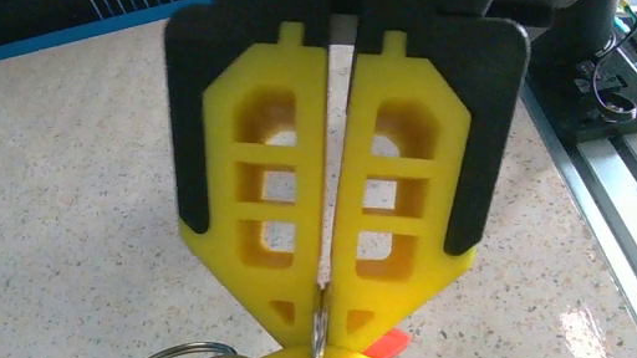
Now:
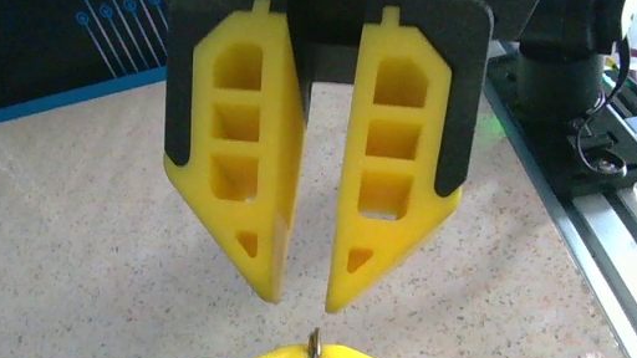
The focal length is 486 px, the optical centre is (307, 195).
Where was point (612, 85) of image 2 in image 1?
[624, 27]
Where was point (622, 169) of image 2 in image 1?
[632, 111]
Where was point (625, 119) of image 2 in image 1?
[635, 63]
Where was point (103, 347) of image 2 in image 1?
[93, 291]
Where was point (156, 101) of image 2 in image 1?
[144, 42]
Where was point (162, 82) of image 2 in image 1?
[151, 23]
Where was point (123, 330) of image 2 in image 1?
[113, 273]
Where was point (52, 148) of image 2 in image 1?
[37, 91]
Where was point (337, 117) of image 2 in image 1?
[334, 59]
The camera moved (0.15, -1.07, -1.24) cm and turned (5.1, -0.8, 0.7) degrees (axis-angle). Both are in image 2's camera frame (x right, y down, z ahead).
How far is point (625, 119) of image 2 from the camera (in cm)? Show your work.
Match in image 1: (635, 63)
Lens distortion: small
With the camera's turn undone = (635, 63) rotated by (-5.1, 0.8, -0.7) degrees = (637, 103)
Parallax in y = 103 - 119 = -16 px
Pixels from centre = 103 - 195 = -92 px
Depth = (focal length * move down - pixels from centre * move ahead) / parallax = (486 * (-1.07) - (-92) * (-1.24)) / (-16) = (-520.02 - 114.08) / (-16) = -634.1 / (-16) = 39.6 cm
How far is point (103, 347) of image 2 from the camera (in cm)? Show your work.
Match in image 1: (93, 291)
Lens distortion: small
With the camera's turn undone = (93, 291) rotated by (-5.1, 0.8, -0.7) degrees = (98, 339)
Parallax in y = 339 - 347 = -8 px, too small to triangulate
Estimated depth ~ 35.8 cm
